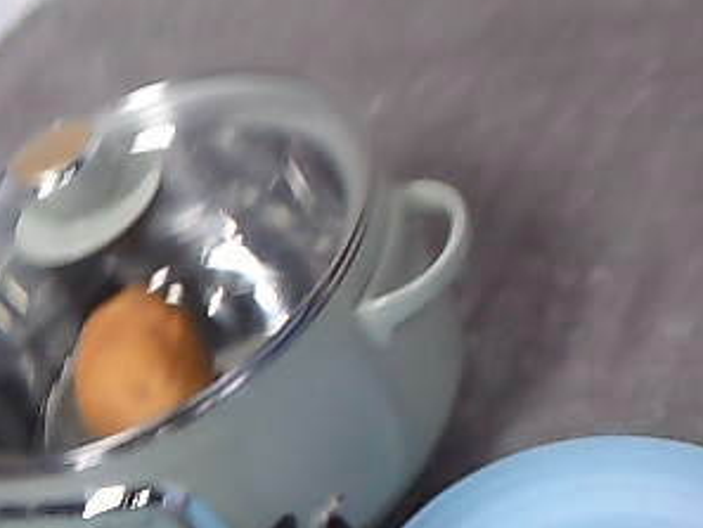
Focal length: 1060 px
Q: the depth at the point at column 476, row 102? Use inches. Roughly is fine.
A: 27
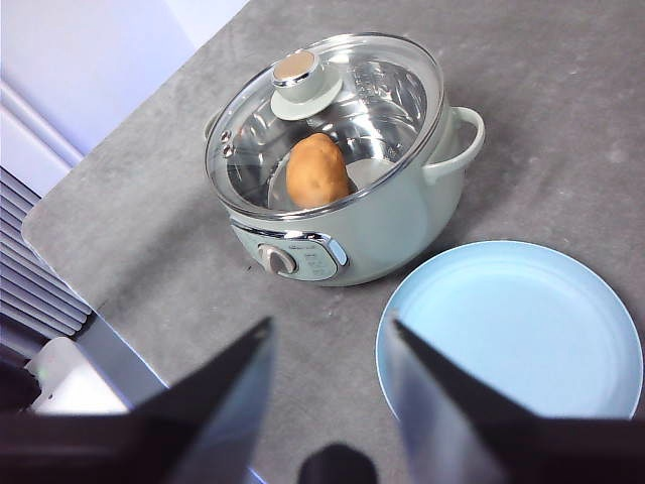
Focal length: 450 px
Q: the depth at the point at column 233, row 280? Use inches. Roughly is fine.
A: 21
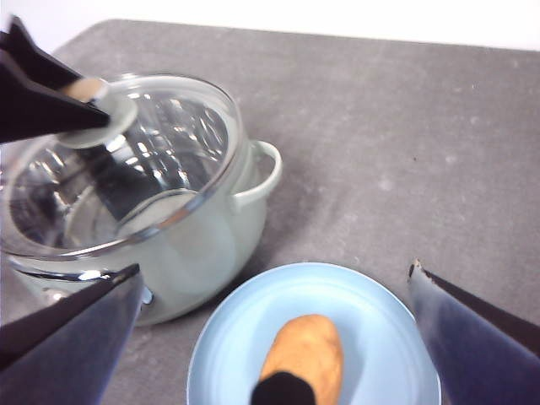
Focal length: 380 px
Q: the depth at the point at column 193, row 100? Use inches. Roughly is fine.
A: 16
